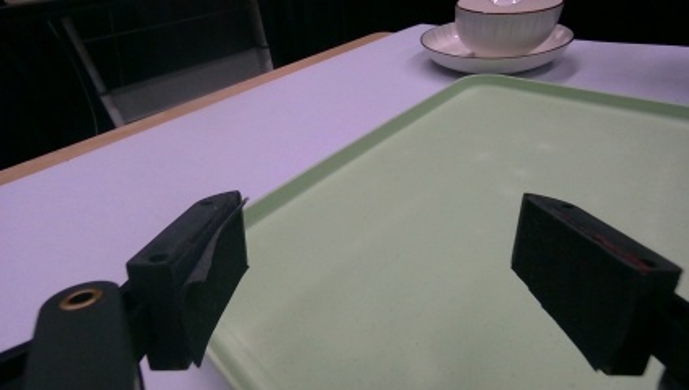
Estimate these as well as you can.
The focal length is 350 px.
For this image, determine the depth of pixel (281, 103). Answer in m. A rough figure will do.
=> Maybe 0.46 meters.
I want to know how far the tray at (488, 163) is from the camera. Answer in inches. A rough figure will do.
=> It's 12 inches away.
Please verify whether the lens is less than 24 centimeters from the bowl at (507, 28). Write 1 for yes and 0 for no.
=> 0
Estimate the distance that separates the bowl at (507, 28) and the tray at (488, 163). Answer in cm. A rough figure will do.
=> Somewhere around 21 centimeters.
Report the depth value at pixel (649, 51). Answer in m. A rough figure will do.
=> It's 0.49 meters away.
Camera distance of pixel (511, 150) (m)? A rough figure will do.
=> The camera is 0.32 meters from pixel (511, 150).
